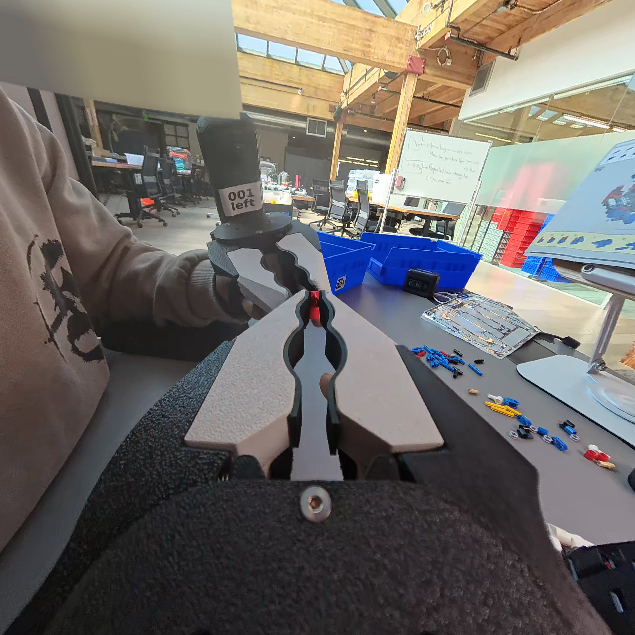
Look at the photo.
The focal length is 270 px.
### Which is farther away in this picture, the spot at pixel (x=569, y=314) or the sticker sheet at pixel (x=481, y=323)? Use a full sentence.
In this photo, of the spot at pixel (x=569, y=314) and the sticker sheet at pixel (x=481, y=323), the more distant one is the spot at pixel (x=569, y=314).

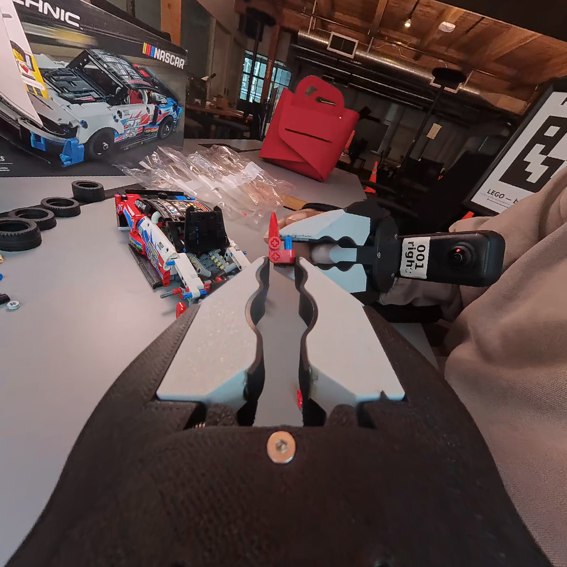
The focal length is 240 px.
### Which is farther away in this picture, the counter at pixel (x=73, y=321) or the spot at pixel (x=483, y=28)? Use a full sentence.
In this photo, of the counter at pixel (x=73, y=321) and the spot at pixel (x=483, y=28), the more distant one is the spot at pixel (x=483, y=28).

